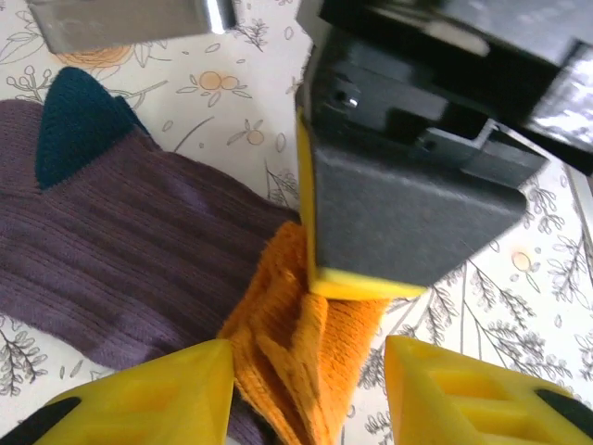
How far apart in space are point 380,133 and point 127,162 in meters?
0.116

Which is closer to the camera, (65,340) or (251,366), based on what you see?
(251,366)

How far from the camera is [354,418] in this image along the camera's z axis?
0.418 feet

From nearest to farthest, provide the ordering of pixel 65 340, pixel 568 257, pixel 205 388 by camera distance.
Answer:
pixel 205 388 < pixel 65 340 < pixel 568 257

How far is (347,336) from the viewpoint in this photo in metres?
0.122

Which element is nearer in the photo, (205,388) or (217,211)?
(205,388)

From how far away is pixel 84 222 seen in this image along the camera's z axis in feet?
0.460

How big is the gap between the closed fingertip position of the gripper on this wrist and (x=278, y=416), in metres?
0.023

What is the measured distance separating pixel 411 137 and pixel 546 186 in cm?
14.5

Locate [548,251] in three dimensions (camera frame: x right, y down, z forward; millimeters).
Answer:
(117, 13, 168)

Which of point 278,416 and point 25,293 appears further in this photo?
point 25,293

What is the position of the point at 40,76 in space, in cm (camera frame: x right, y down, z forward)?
(-12.7, -7.2, 17.4)

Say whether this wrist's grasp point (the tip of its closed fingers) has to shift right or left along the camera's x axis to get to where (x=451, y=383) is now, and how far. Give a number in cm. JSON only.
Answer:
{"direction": "right", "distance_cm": 2.8}

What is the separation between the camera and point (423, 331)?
5.67 inches

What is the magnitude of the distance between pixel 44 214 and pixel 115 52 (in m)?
0.098

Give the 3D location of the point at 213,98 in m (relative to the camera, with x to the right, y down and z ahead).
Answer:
(-0.043, -0.063, 0.182)

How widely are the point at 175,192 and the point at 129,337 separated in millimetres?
58

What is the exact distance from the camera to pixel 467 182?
0.087 m

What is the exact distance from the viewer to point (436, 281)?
0.104 metres

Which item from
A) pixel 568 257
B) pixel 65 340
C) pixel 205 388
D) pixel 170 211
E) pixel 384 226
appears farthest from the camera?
pixel 568 257

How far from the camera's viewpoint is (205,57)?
193 millimetres

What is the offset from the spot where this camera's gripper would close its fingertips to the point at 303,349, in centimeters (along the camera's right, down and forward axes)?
(-0.1, 0.2, 1.1)

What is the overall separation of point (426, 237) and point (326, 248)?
1.02 inches

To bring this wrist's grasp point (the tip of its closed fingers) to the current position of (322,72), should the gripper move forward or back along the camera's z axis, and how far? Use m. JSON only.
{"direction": "back", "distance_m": 0.021}

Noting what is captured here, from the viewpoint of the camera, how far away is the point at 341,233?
0.089 metres

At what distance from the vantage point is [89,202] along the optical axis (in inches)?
5.67

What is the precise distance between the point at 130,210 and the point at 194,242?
0.097 ft
